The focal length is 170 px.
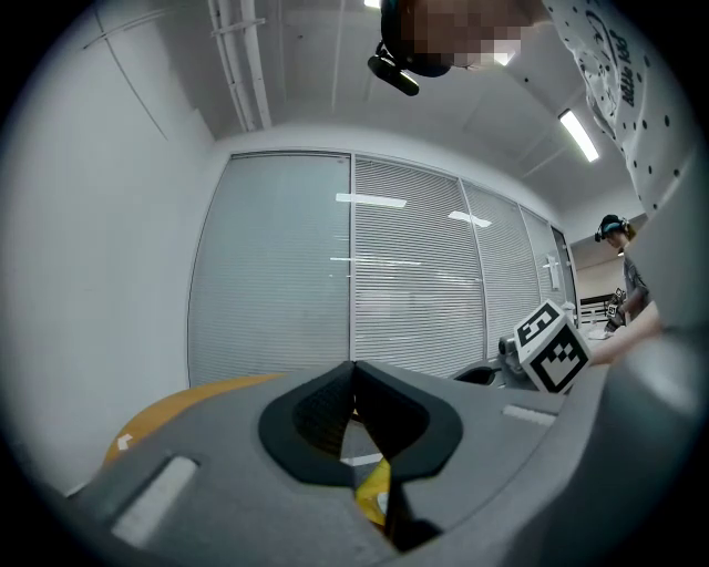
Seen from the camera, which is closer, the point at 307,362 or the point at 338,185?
the point at 307,362

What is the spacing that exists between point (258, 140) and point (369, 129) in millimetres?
1095

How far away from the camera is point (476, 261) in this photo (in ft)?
4.122

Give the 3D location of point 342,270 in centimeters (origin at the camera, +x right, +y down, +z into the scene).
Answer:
(-7.1, -6.8, 104.8)

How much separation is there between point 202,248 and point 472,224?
220.8 centimetres

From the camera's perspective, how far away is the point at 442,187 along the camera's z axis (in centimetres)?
135.4

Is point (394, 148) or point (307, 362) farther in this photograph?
point (394, 148)

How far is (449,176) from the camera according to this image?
1.409m

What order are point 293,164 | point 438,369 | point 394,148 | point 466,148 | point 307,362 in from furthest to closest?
point 466,148 > point 394,148 > point 293,164 > point 438,369 > point 307,362

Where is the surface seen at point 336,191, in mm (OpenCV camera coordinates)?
(-133, -675, 1154)

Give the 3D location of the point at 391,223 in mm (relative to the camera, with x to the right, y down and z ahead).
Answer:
(272, -426, 1165)

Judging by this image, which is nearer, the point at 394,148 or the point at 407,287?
the point at 407,287

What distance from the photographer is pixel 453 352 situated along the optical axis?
3.499ft

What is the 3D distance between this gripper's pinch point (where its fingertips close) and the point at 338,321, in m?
0.901

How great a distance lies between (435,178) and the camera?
1.363 metres

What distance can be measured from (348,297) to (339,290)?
0.223ft

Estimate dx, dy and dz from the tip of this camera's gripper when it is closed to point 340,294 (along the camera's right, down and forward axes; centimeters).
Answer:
(-9.1, 2.4, 90.8)

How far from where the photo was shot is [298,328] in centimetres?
93.8

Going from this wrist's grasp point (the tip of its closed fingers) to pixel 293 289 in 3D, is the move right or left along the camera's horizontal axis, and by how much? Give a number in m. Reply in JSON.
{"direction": "left", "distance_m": 0.376}

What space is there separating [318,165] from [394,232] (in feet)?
2.695

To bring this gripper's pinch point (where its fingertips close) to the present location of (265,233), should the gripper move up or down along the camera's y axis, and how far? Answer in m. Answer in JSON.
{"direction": "up", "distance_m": 0.373}

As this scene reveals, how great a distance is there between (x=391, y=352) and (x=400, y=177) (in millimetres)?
1384

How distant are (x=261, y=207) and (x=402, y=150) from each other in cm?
142.3

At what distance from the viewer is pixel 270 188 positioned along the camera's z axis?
1.072 metres

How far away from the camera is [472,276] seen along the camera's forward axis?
3.997ft

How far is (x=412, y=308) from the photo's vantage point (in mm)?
1072

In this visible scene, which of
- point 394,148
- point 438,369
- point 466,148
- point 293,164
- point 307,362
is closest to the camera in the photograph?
point 307,362
